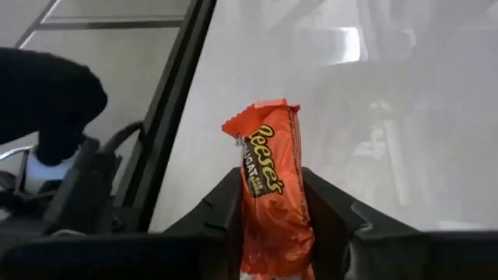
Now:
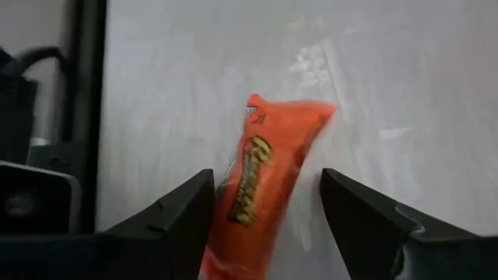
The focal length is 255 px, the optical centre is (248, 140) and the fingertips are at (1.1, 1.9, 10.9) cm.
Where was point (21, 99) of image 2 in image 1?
[107, 174]
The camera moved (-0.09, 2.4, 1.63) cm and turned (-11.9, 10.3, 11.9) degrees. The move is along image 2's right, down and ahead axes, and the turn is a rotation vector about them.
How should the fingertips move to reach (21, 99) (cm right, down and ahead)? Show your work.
Same point in image 1: (107, 174)
Lens distortion: small
Without the rotation = (107, 174) rotated by (11.9, -10.3, -11.9) degrees = (50, 158)
Disparity in y = 158 - 99 = 59 px
Pixels from centre = 158 - 140 = 18 px
Depth = (focal length · move down - pixels from centre · move ahead) / disparity = (255 · 2.4 - 18 · 1.63) / 59 = (612 - 29.34) / 59 = 582.66 / 59 = 9.9 cm
Right of the camera = (x - centre x) · depth / focal length = (21 - 248) · 9.9 / 255 = -8.8 cm
Down from the camera = (y - centre y) · depth / focal length = (99 - 140) · 9.9 / 255 = -1.6 cm
Offset = (right, down, depth) - fingertips = (-8.8, -1.6, 9.9) - (1.1, 1.9, 10.9) = (-9.9, -3.5, -1.0) cm
Between the fingers? no
